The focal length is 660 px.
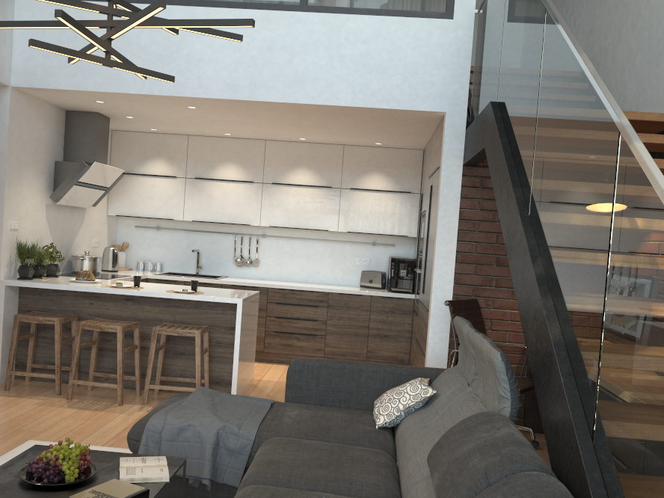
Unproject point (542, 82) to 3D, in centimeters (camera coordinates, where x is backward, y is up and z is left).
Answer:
(-295, 73, -93)

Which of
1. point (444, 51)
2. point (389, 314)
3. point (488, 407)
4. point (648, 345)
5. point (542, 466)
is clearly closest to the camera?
point (648, 345)

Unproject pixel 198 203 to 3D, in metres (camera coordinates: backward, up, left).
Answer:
(-7.33, 0.51, 1.47)

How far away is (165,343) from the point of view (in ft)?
17.6

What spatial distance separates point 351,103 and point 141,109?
2.02 m

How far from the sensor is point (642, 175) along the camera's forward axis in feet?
5.79

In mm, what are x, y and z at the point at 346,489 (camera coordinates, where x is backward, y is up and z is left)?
(-2597, -949, -58)

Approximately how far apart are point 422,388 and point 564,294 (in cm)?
132

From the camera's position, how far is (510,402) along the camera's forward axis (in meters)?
2.53

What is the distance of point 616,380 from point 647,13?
3.93m

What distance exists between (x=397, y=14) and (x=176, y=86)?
5.90 ft

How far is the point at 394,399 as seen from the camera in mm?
3517

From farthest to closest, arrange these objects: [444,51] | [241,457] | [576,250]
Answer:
[444,51] > [241,457] > [576,250]

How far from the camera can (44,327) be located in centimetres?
553

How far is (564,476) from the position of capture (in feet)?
6.79

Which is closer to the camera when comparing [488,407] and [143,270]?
[488,407]

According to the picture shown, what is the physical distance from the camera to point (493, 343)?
274 cm

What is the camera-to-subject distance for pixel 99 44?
2506mm

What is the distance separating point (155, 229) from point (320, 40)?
11.4 ft

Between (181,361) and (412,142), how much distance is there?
314cm

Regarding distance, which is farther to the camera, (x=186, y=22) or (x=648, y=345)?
(x=186, y=22)

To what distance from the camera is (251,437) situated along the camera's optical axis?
323cm

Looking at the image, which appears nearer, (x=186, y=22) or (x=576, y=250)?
(x=576, y=250)
